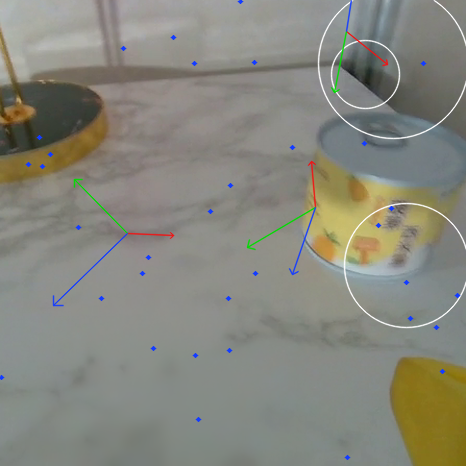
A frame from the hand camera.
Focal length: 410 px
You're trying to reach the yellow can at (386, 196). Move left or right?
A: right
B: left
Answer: A
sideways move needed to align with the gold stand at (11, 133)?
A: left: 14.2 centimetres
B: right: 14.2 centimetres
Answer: A
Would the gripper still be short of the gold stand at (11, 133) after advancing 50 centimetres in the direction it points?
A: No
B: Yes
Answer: A
